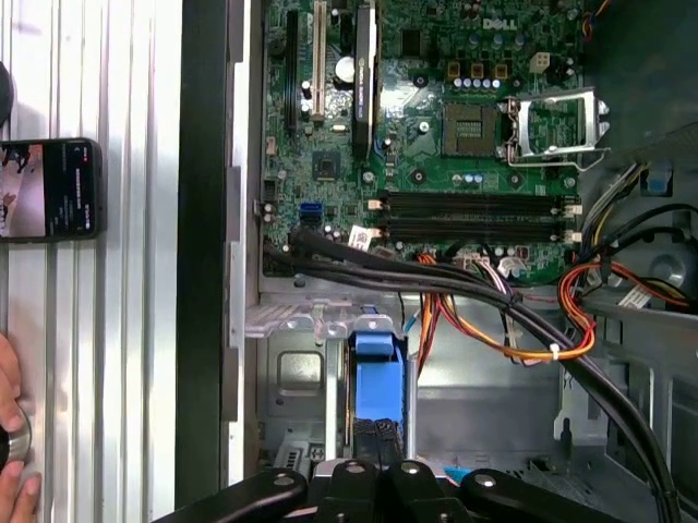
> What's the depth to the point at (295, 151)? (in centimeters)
33.2
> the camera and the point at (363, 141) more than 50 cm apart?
Nope.
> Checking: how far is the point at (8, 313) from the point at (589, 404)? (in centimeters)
44.9
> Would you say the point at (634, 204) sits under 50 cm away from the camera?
Yep.
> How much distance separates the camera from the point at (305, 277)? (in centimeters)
34.0
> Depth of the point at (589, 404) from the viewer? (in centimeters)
29.3
